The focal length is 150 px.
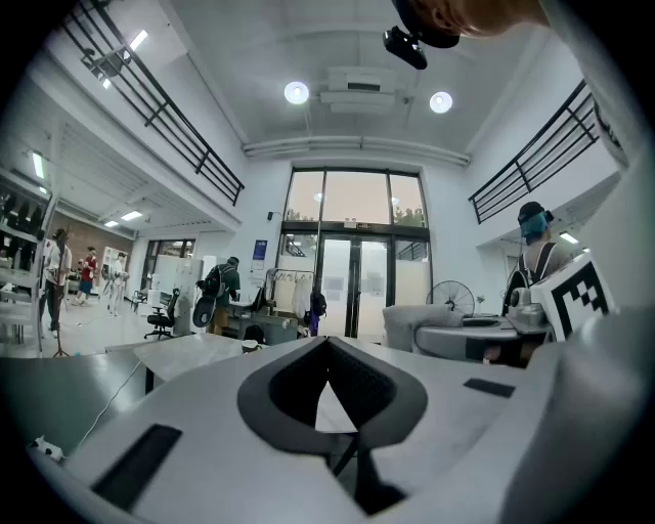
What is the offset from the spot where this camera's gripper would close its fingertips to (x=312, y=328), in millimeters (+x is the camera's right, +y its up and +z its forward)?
(-254, -1188, 2673)

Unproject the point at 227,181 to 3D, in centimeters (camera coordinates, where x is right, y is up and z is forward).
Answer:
(-228.2, 187.8, 303.3)

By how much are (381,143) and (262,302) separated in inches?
178.29

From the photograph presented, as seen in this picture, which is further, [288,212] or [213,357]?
[288,212]

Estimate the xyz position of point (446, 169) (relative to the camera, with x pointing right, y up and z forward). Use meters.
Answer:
(3.292, 2.531, 3.223)

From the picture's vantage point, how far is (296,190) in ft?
12.43

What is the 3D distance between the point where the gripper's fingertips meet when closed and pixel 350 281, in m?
3.15

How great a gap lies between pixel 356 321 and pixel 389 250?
1.68 meters

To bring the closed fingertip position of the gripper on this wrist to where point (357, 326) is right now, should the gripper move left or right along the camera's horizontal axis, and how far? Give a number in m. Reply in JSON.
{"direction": "right", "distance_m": 0.640}

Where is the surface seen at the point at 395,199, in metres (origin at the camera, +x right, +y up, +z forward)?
(1.733, 1.570, 3.518)

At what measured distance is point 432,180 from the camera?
3.19 m

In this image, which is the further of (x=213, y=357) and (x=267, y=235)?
(x=267, y=235)

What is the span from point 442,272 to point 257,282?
3812 millimetres

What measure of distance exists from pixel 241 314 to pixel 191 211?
85.95 inches

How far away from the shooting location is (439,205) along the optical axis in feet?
9.99

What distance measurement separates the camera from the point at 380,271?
3180mm

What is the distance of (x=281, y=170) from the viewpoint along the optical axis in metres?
3.63

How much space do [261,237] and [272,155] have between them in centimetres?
247.8

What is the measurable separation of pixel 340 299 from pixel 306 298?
2.430 ft

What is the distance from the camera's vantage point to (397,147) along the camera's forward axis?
316.2 centimetres

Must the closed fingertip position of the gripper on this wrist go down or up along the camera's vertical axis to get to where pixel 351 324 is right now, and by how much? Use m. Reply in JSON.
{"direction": "down", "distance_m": 1.223}

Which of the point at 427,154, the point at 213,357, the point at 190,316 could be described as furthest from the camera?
the point at 427,154

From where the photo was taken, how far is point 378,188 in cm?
361.1

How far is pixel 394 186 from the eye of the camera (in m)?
3.60

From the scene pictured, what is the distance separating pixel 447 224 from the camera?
293.1 cm

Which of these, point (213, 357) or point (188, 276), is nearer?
point (213, 357)

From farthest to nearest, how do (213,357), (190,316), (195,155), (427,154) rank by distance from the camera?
(427,154)
(190,316)
(195,155)
(213,357)
